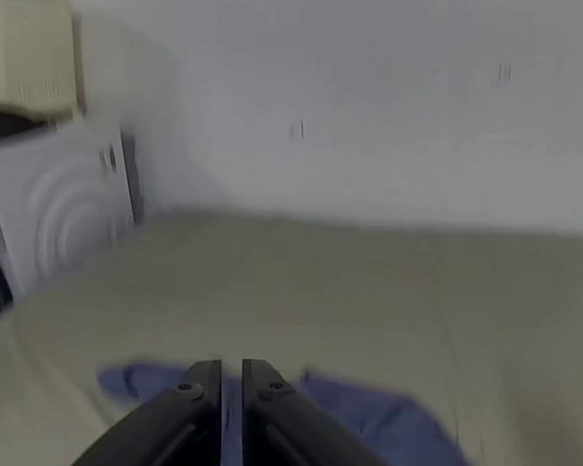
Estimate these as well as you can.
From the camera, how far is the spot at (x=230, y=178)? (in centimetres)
About 131.6 cm
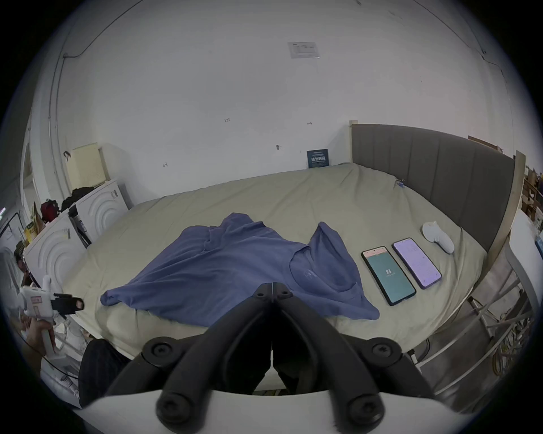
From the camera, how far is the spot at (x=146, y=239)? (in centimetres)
About 59.0 cm
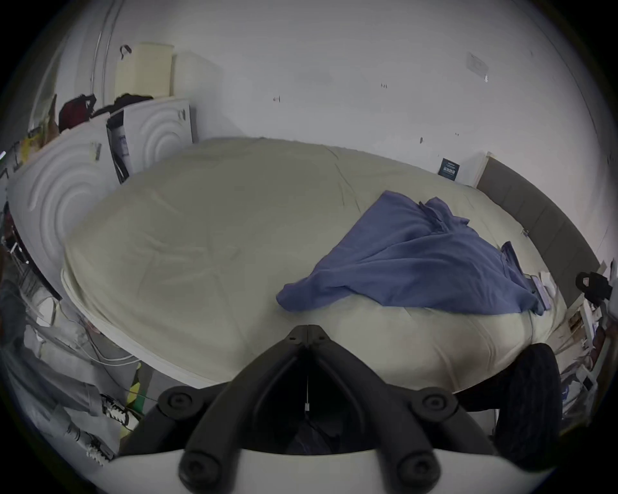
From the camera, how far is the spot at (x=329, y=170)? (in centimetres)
About 66.3 cm
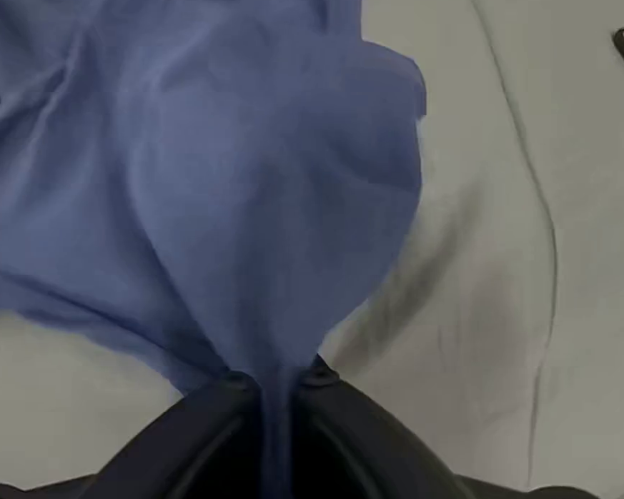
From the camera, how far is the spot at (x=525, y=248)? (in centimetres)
About 14.1 cm
